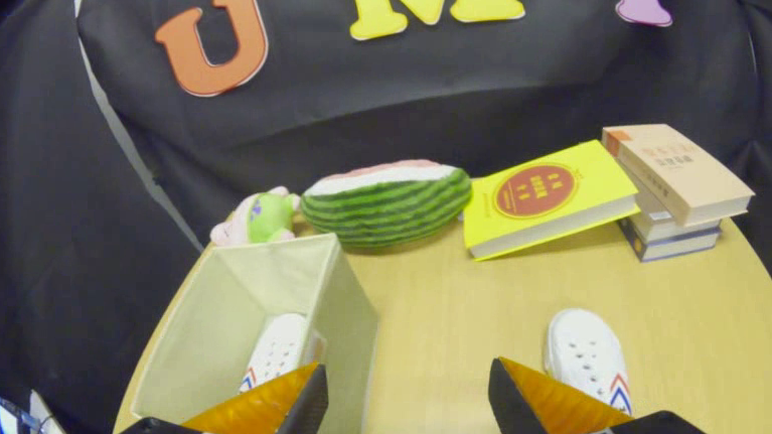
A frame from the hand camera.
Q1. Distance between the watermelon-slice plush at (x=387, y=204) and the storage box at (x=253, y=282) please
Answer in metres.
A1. 0.231

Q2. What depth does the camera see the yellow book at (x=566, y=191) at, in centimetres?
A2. 43.0

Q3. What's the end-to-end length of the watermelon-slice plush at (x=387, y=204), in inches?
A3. 10.7

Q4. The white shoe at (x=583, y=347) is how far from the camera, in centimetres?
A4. 28.3

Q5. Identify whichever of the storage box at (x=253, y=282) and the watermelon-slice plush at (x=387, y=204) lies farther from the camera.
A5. watermelon-slice plush

